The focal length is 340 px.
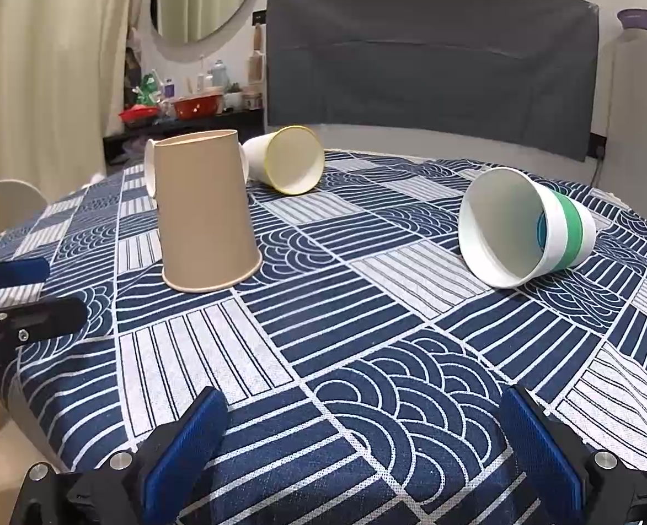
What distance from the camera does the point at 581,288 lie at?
0.619ft

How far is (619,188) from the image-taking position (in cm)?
72.7

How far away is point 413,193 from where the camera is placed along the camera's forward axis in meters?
0.365

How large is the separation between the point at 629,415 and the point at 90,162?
59.21 inches

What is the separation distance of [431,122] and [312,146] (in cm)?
82.5

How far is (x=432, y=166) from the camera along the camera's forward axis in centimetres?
48.6

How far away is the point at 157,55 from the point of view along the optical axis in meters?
1.217

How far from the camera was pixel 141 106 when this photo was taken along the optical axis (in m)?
1.143

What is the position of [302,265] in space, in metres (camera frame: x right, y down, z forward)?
(-0.014, 0.002, 0.219)

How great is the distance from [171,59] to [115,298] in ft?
4.859

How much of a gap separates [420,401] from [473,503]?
0.047 metres

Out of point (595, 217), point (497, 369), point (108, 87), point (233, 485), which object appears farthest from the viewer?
point (108, 87)

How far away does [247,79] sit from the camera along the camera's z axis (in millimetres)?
1158

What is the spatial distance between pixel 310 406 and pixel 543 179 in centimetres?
50.2

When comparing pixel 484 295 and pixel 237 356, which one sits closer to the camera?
pixel 237 356

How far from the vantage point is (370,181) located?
40.8cm

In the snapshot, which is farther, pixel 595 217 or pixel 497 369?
pixel 595 217

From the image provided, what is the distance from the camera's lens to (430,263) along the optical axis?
0.219m

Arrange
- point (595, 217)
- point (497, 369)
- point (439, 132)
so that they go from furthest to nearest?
point (439, 132)
point (595, 217)
point (497, 369)

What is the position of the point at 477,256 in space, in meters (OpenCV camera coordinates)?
(0.104, -0.005, 0.213)

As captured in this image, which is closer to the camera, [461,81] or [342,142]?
[461,81]

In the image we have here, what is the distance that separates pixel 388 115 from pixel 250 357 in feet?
3.557

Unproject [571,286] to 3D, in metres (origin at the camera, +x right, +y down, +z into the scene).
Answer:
(0.172, 0.013, 0.190)
